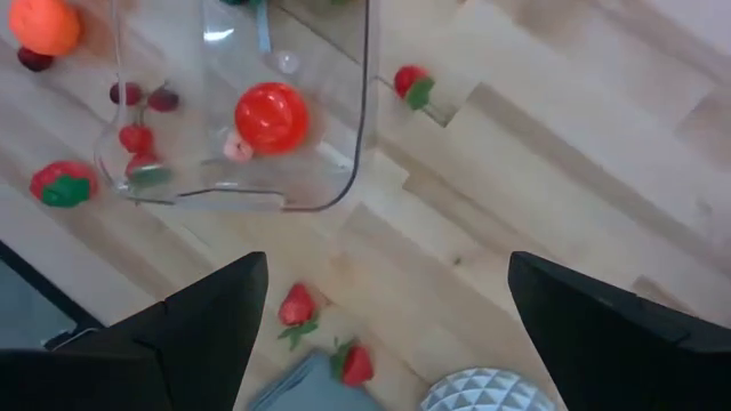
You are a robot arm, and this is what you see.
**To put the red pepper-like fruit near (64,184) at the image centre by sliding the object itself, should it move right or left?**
Right.

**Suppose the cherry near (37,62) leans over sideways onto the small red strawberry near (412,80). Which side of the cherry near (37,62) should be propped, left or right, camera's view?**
Right.

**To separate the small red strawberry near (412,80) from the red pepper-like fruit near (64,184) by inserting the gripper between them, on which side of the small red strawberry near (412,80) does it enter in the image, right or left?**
Left.

